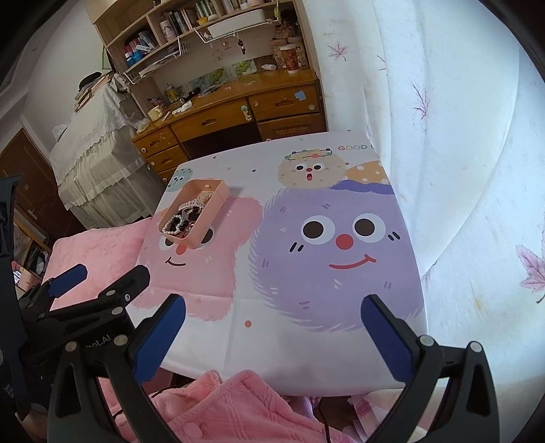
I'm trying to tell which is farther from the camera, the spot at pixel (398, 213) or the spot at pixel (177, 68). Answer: Between the spot at pixel (398, 213) and the spot at pixel (177, 68), the one lying at greater depth is the spot at pixel (177, 68).
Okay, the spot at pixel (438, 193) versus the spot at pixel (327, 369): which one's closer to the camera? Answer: The nearer to the camera, of the spot at pixel (438, 193) and the spot at pixel (327, 369), is the spot at pixel (438, 193).
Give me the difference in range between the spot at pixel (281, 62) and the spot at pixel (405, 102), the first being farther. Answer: Subtracting the depth of the spot at pixel (405, 102) from that of the spot at pixel (281, 62) gives 748 mm.
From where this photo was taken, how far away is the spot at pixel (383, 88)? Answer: The spot at pixel (383, 88) has a depth from the camera of 312 mm.
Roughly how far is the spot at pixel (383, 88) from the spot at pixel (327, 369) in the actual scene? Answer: The spot at pixel (383, 88) and the spot at pixel (327, 369) are 534 mm apart.
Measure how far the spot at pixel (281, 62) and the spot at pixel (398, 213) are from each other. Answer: A string stretched from the spot at pixel (281, 62) to the spot at pixel (398, 213) would measure 1189 mm.
